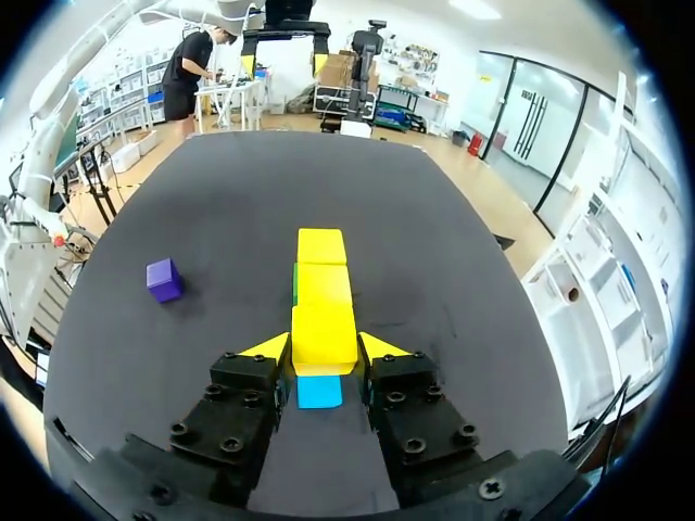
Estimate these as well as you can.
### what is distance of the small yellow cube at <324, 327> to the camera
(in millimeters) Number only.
109

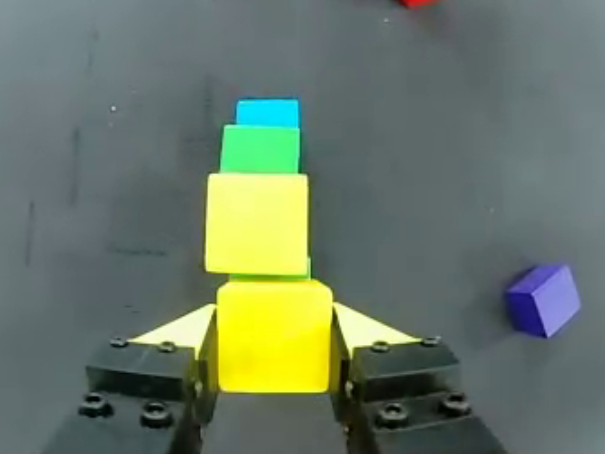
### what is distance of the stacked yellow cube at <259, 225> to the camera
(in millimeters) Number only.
115

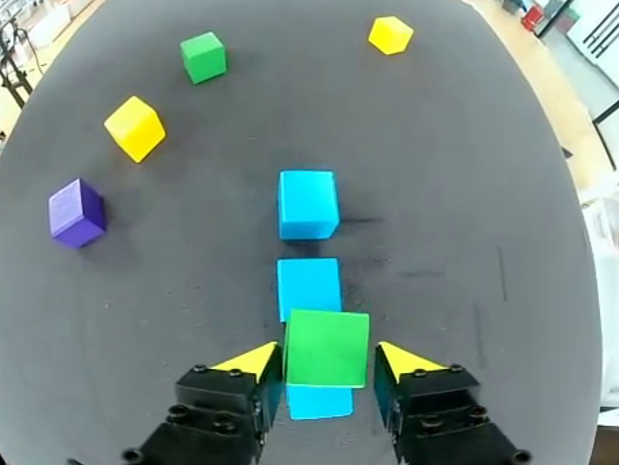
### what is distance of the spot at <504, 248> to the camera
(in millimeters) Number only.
188

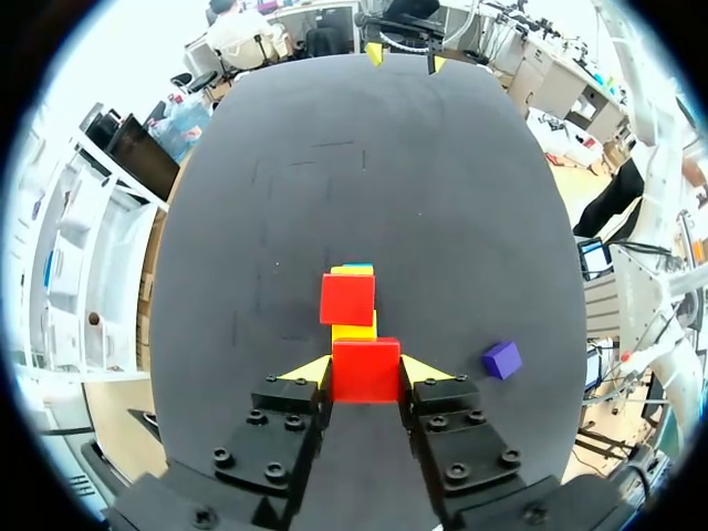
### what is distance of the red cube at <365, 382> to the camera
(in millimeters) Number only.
107

